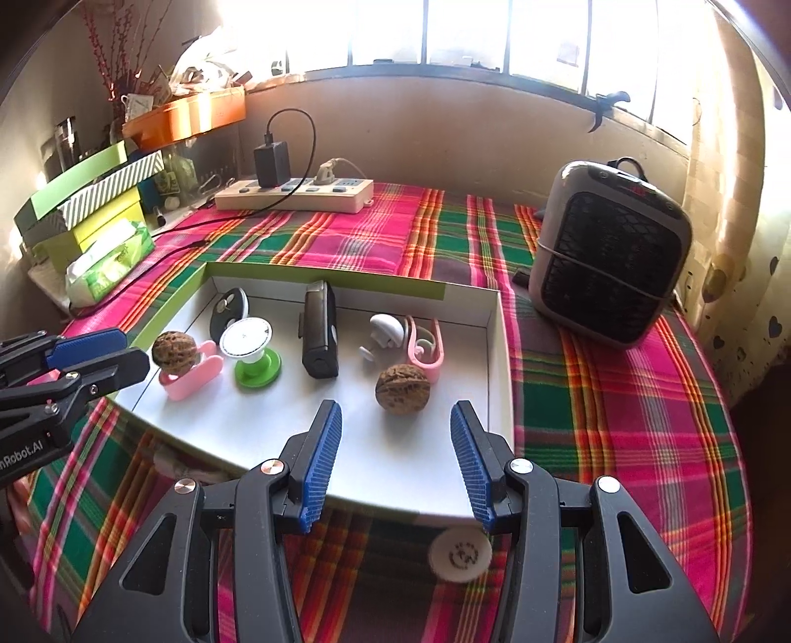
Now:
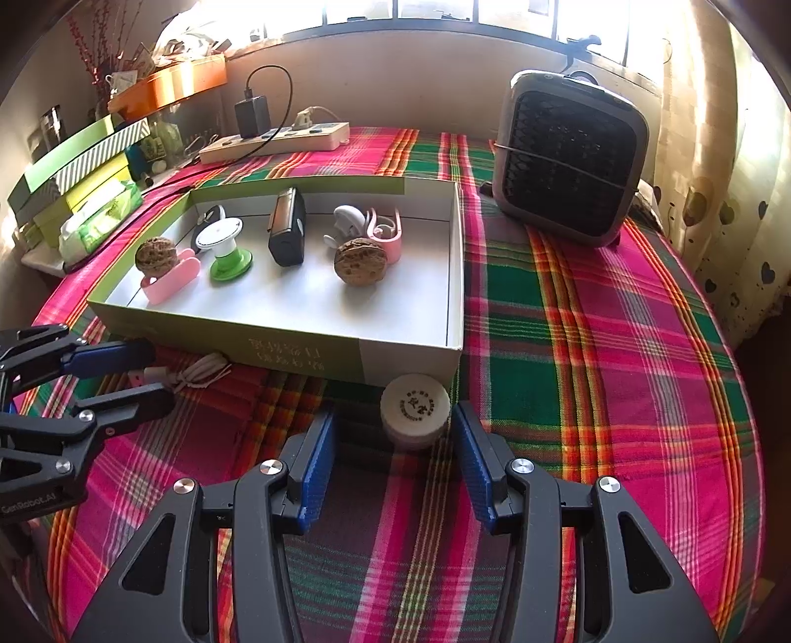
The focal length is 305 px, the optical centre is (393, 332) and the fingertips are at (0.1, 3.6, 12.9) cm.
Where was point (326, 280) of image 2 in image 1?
[364, 402]
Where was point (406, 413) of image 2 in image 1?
[454, 562]
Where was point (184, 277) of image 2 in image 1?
[207, 376]
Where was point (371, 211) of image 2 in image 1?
[409, 321]
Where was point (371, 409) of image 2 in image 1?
[416, 548]
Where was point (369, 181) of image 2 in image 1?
[407, 283]
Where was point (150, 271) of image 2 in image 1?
[169, 370]
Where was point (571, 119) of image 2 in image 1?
[619, 225]
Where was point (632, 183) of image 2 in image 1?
[669, 293]
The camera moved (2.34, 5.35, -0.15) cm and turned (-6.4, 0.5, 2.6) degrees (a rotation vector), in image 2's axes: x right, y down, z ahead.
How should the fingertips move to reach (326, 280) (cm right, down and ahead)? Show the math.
In image 1: (364, 402)
Lens distortion: small
Corrected for the turn = (364, 402) rotated by (6.4, -0.5, -2.6) degrees = (364, 368)
Disparity in y = 368 - 280 = 88 px
Pixels from centre = 368 - 332 = 36 px
Depth = (focal length * move down - pixels from centre * move ahead) / disparity = (305 * 5.35 - 36 * (-0.15)) / 88 = (1631.75 - (-5.4)) / 88 = 1637.15 / 88 = 18.6 cm
Right of the camera = (x - centre x) * depth / focal length = (326 - 393) * 18.6 / 305 = -4.1 cm
Down from the camera = (y - centre y) * depth / focal length = (280 - 332) * 18.6 / 305 = -3.2 cm
From the fingertips = (right, down, depth) - fingertips = (-4.1, -3.2, 18.6) - (0.1, 3.6, 12.9) = (-4.2, -6.8, 5.7) cm
Between the fingers? no
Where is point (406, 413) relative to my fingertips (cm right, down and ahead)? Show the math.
In image 1: (454, 562)
Lens distortion: too large to triangulate
Depth by eye ≈ 11.0 cm
Right of the camera = (x - centre x) * depth / focal length = (406 - 393) * 11.0 / 305 = 0.5 cm
Down from the camera = (y - centre y) * depth / focal length = (413 - 332) * 11.0 / 305 = 2.9 cm
From the fingertips = (right, down, depth) - fingertips = (0.5, 2.9, 11.0) - (0.1, 3.6, 12.9) = (0.4, -0.7, -1.9) cm
Between the fingers? maybe
